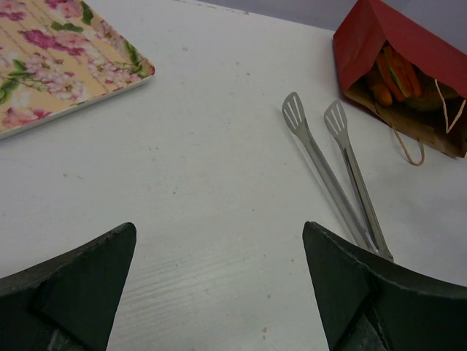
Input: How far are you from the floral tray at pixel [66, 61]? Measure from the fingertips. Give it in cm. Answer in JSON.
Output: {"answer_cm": 31.0}
